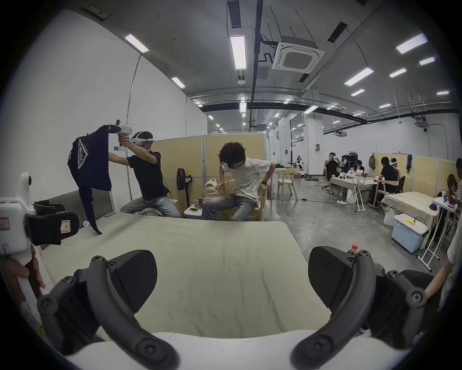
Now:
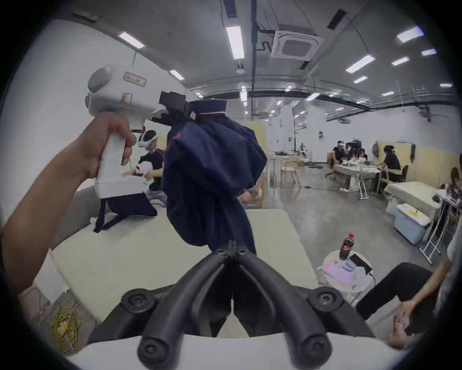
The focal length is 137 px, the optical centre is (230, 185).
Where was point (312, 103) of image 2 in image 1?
[310, 116]
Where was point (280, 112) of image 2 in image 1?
[278, 124]
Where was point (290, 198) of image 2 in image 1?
[287, 211]
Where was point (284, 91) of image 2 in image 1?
[283, 103]
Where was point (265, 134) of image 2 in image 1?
[262, 146]
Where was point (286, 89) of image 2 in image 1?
[285, 102]
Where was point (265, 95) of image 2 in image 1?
[264, 107]
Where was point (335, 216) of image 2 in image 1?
[332, 228]
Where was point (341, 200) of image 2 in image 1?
[338, 212]
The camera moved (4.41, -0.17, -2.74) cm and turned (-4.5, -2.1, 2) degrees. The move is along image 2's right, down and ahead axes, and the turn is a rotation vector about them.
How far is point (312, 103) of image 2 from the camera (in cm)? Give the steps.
In image 1: (310, 116)
Lens distortion: too large to triangulate
Depth by eye ≈ 581.2 cm
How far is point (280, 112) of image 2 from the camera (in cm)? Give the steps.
In image 1: (278, 124)
Lens distortion: too large to triangulate
Depth by eye ≈ 666.4 cm
